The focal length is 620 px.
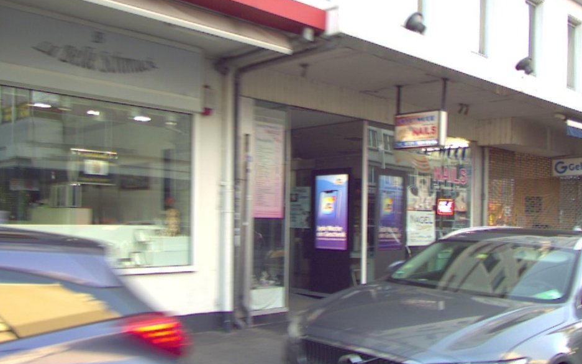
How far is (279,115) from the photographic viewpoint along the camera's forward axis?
1004 centimetres

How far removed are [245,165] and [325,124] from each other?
10.3 feet

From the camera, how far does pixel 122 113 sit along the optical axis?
24.9ft

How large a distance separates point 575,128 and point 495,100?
1.81 meters

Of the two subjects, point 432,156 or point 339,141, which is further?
point 339,141

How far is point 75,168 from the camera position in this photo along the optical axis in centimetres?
651

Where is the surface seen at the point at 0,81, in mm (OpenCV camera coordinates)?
(-2827, -946, 5795)

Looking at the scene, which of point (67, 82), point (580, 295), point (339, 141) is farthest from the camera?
point (339, 141)

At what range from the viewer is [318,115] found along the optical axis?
10060 mm

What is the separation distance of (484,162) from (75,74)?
8891 mm

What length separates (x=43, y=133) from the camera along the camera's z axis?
10322 millimetres

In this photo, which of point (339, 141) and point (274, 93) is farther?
point (339, 141)

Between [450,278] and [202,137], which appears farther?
[202,137]

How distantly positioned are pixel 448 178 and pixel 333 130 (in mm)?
2441

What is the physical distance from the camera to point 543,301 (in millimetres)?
4431

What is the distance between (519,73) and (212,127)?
28.0 feet

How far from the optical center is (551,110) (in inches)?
473

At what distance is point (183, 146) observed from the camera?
7.71 meters

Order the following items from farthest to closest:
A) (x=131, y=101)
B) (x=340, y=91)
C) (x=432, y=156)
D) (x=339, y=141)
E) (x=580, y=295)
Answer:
(x=339, y=141) → (x=432, y=156) → (x=340, y=91) → (x=131, y=101) → (x=580, y=295)

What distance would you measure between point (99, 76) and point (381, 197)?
5.49 meters

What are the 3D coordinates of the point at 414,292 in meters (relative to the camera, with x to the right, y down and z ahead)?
(0.91, 0.80, 4.69)

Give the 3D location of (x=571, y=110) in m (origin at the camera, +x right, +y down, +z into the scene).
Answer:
(5.01, -1.21, 11.89)

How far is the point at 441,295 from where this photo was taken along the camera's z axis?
4.58m
